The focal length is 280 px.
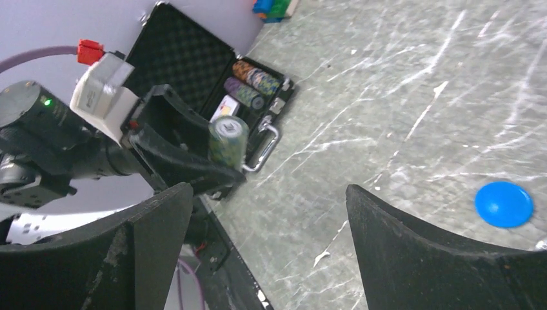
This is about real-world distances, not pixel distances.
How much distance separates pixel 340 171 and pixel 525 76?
258 mm

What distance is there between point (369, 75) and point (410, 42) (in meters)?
0.077

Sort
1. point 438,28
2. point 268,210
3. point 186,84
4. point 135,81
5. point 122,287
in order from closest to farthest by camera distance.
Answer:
point 122,287 < point 438,28 < point 268,210 < point 135,81 < point 186,84

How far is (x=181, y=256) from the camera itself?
0.635 metres

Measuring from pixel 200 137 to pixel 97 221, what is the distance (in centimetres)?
23.5

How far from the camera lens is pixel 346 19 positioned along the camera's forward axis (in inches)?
21.52

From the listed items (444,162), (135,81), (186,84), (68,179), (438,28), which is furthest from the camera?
(186,84)

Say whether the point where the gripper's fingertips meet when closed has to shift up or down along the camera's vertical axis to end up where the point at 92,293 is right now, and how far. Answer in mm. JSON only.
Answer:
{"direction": "down", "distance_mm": 17}

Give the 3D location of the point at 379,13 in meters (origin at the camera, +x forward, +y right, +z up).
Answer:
(0.497, 0.181, 0.251)

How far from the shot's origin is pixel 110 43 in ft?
2.013

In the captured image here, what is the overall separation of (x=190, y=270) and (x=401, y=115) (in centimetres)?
52.3

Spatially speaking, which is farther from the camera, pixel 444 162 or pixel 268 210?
pixel 268 210

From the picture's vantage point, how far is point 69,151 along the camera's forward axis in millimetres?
294

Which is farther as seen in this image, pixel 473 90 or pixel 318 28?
pixel 318 28

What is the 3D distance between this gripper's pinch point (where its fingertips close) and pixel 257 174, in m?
0.428

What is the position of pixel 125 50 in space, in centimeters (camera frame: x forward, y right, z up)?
(63.4, -35.0, 23.6)

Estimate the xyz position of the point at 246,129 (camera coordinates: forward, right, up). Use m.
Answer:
(0.298, -0.034, 0.026)

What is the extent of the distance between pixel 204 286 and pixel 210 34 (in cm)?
55.8

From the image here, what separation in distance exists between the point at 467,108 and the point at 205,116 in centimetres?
55.8

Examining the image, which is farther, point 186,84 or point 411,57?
point 186,84

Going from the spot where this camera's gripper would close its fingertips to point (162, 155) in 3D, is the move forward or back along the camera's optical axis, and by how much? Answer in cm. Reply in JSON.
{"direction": "forward", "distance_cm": 11.8}

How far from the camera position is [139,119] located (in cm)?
27.1

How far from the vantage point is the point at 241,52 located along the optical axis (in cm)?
78.5

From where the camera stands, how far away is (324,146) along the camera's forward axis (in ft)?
1.594

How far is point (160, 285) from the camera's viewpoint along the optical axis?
0.367ft

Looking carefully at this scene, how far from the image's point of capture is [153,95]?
297 millimetres

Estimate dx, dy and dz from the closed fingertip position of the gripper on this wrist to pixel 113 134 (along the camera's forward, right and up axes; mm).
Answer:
(106, -145, 37)
